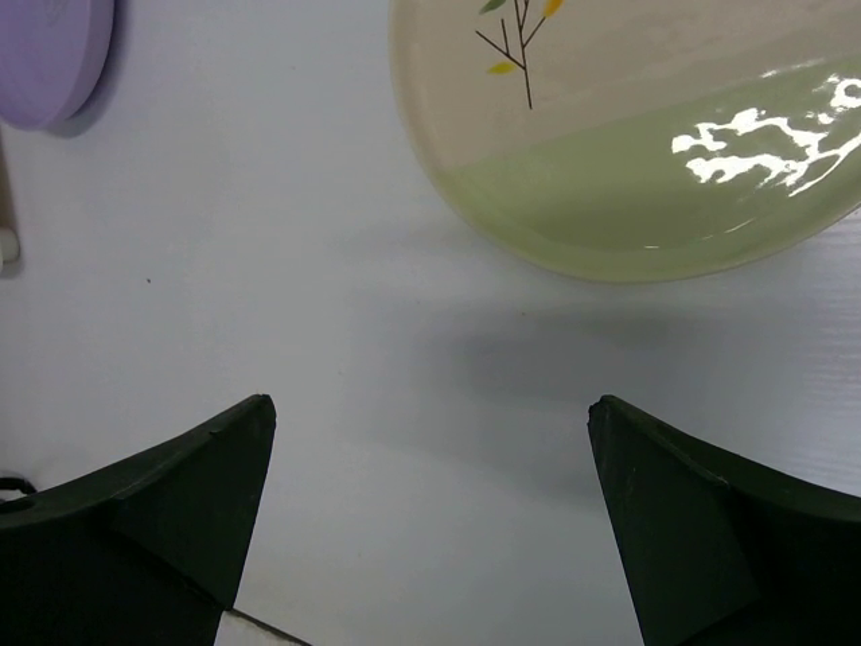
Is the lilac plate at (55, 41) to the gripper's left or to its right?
Left for the lilac plate at (55, 41).
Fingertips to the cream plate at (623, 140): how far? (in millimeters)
130 mm in a straight line.
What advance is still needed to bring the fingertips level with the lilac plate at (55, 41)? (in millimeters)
About 333 mm, forward only.
